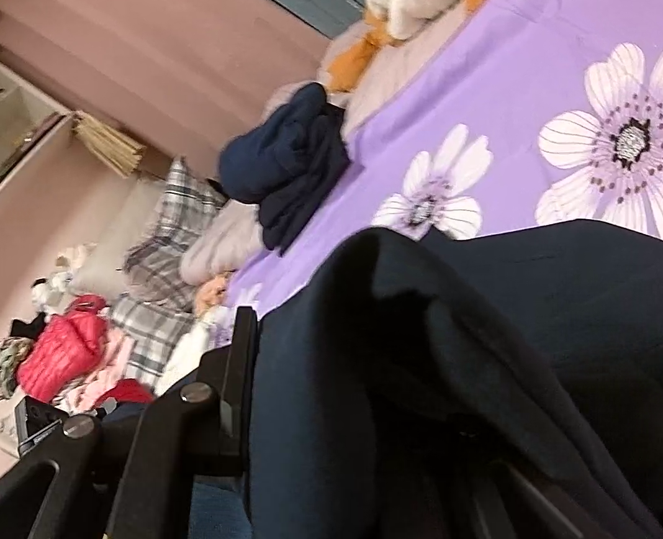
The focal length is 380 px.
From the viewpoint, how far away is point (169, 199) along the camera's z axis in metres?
1.40

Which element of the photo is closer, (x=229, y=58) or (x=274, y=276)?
(x=274, y=276)

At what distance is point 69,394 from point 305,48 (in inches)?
56.21

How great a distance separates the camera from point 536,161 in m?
0.33

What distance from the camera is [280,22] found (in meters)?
1.13

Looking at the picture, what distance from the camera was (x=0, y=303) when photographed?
3.954 ft

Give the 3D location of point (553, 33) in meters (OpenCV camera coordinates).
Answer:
(0.299, -0.281, 0.358)

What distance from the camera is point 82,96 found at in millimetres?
1440

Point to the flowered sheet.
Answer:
(582, 4)

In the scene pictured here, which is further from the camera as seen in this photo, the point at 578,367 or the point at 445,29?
the point at 445,29

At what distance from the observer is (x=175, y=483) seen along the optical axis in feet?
0.18

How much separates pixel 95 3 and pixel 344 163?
134.8 cm

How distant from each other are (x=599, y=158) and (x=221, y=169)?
2.564 feet

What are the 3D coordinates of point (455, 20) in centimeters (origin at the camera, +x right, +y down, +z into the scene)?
(22.5, -40.1, 51.8)

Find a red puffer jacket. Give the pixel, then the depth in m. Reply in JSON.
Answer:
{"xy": [61, 351], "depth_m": 0.937}

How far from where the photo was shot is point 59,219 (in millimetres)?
1486

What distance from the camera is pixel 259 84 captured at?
136.2cm

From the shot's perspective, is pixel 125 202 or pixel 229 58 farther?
pixel 125 202

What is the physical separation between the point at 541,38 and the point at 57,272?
1829mm
